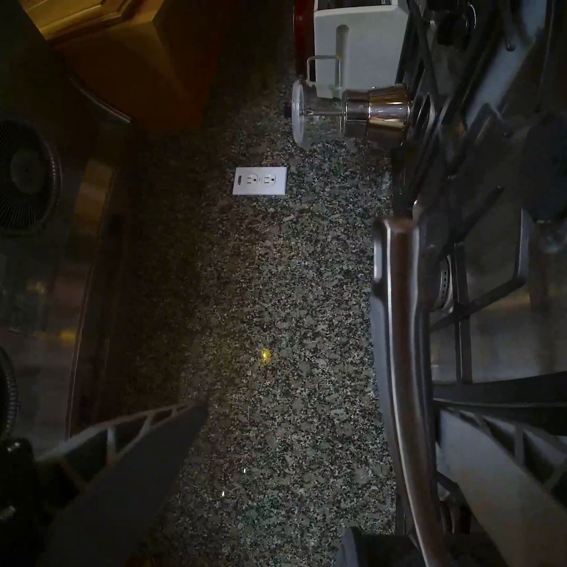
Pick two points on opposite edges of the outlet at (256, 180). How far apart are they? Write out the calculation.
True size ≈ 11.1 cm
Edge pixels: (234, 180), (285, 180)
Size in the image = 285 - 234 = 51 px
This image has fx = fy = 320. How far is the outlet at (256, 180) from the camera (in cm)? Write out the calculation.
Distance = focal length × true size / size in the image = 320 × 11.1 / 51 = 69.6 cm
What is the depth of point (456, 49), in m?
0.287
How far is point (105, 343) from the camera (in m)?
0.587
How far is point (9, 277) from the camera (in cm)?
44.0
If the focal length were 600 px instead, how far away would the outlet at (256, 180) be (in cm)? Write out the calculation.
Distance = focal length × true size / size in the image = 600 × 11.1 / 51 = 130.6 cm
